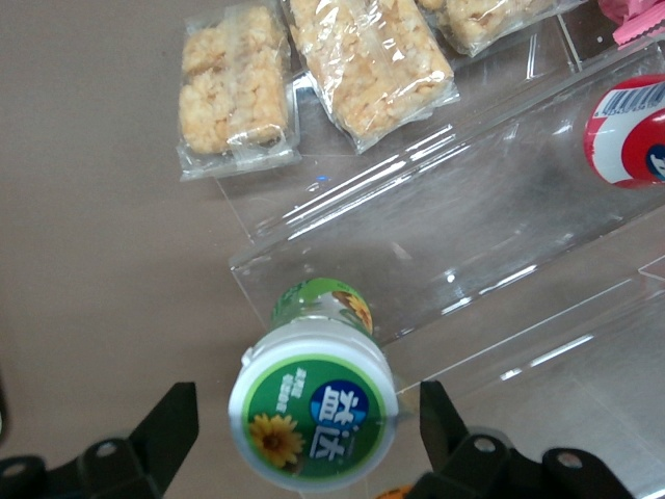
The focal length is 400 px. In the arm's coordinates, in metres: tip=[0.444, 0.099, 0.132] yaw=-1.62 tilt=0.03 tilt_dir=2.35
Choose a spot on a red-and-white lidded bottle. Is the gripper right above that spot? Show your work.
Red-and-white lidded bottle: at (629, 130)
Where the gripper would land: (311, 387)
Gap right in the picture ≈ 0.131 m
Gap up in the picture ≈ 0.097 m
Picture right, in the arm's axes = (cos(yaw), sin(yaw)) = (cos(-1.62), sin(-1.62)) = (-0.049, -0.999)
Picture up, in the arm's axes = (-sin(yaw), cos(yaw)) = (0.999, -0.049)
Move = gap right × picture right + gap up × picture up = 0.131 × (-0.049, -0.999) + 0.097 × (0.999, -0.049) = (0.090, -0.136) m
Goal = tip + move = (0.444, 0.099) + (0.090, -0.136) = (0.534, -0.037) m
Length of the move = √(0.090² + (-0.136)²) = 0.163 m
Lined up (within 0.02 m)? 0.163 ≥ 0.02, so no
